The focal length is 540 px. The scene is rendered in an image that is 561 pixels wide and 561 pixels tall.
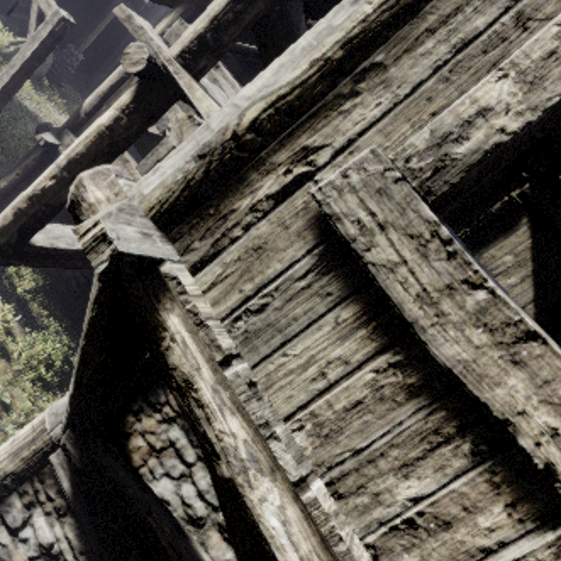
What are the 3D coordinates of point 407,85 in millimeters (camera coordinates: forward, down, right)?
(2082, -766, 489)

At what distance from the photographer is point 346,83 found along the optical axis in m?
2.16

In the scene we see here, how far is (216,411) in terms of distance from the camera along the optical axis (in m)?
2.18

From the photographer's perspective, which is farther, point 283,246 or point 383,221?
point 283,246

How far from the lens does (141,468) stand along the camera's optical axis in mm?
4897

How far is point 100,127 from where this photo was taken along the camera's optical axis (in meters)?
5.21

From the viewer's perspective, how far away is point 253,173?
2.29m

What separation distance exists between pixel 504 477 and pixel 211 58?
435cm

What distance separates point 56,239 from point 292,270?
522 cm

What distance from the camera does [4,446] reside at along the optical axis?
5.37m

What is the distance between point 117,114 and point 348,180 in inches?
151

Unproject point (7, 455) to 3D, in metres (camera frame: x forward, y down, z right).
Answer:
(5.28, 1.67, -2.66)

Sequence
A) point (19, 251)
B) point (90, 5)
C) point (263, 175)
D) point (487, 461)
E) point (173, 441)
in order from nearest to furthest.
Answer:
1. point (487, 461)
2. point (263, 175)
3. point (173, 441)
4. point (19, 251)
5. point (90, 5)

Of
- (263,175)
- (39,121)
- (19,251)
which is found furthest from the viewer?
(39,121)

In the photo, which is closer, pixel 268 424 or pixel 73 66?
pixel 268 424

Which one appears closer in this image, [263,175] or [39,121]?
[263,175]

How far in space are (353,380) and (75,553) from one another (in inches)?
165

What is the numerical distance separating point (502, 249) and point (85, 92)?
61.7 feet

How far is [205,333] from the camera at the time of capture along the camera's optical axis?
221cm

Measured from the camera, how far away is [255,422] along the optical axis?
2123 millimetres

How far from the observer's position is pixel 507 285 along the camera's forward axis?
34.8ft

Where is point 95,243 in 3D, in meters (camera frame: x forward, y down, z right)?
(2.05, -0.15, -0.72)

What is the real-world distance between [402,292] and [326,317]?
0.33m
